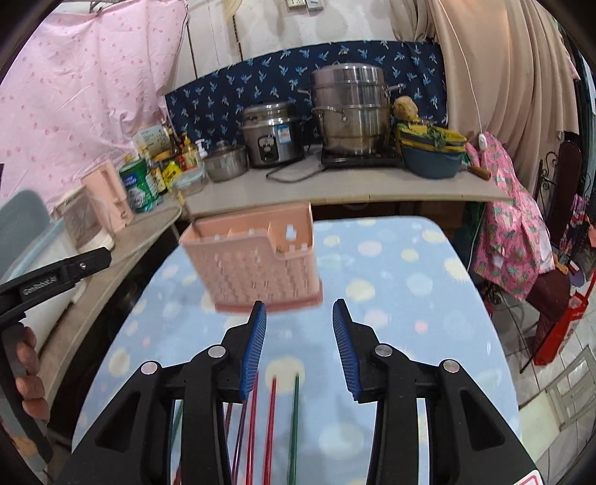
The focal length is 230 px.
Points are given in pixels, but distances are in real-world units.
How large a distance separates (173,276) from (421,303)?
50.9 cm

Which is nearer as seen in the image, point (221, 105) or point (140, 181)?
point (140, 181)

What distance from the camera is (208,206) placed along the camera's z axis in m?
0.683

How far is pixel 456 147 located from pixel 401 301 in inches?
20.99

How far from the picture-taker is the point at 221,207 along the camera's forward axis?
0.654 meters

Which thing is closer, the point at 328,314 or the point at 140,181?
the point at 328,314

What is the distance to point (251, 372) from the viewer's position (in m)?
0.079

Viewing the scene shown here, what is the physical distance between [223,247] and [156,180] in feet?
2.784

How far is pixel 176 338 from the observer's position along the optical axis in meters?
0.335

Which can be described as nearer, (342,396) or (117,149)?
(342,396)

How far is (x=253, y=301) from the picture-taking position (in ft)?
1.135

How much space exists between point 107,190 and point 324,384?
0.815 m

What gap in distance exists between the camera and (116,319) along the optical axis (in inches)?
20.76

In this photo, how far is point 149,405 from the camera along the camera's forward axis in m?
0.047

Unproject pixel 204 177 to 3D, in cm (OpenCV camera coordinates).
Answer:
(-37.8, -29.3, 83.2)

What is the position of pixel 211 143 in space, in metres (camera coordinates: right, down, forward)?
(-0.497, -0.601, 1.134)

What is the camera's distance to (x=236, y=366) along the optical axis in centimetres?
7.3
